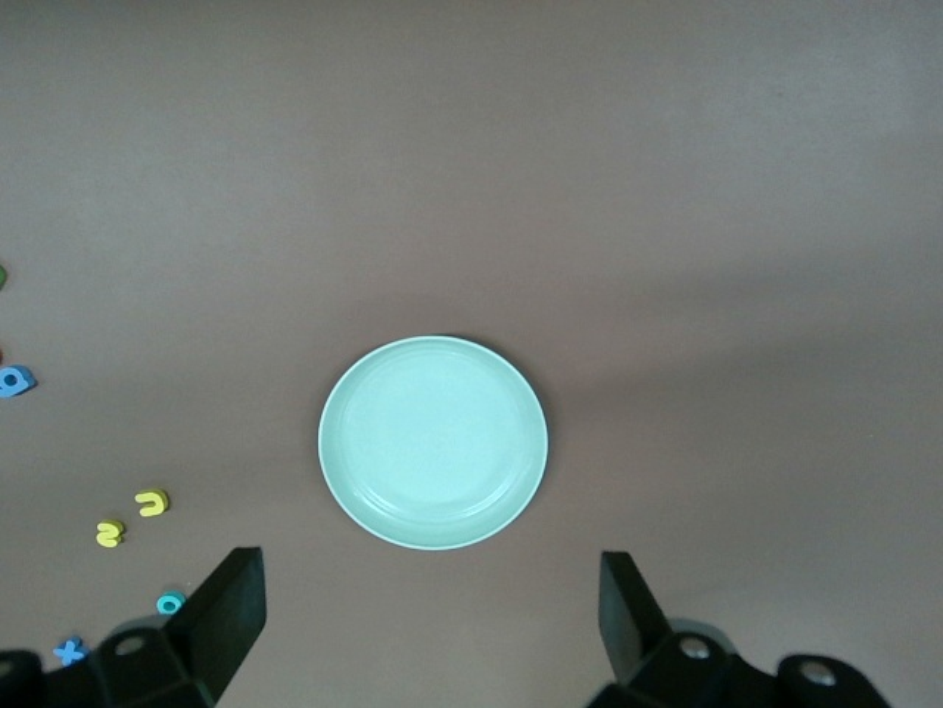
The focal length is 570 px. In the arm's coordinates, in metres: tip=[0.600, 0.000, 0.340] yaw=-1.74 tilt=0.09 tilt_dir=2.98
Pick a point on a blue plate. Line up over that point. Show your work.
Blue plate: pixel (433, 431)
Where the gripper would land: (457, 348)
Gap right in the image ≈ -0.023 m
Gap up in the image ≈ -0.078 m
Image right, in the arm's axes = (cos(yaw), sin(yaw)) = (cos(-1.74), sin(-1.74)) = (-0.168, -0.986)
Image up, in the arm's axes = (-sin(yaw), cos(yaw)) = (0.986, -0.168)
Move = gap right × image right + gap up × image up = -0.023 × (-0.168, -0.986) + (-0.078) × (0.986, -0.168) = (-0.073, 0.036) m
New position = tip + move = (0.600, 0.000) + (-0.073, 0.036) = (0.527, 0.036) m
Distance to move = √((-0.073)² + 0.036²) = 0.081 m
Already lined up (within 0.02 m)? 0.081 ≥ 0.02, so no
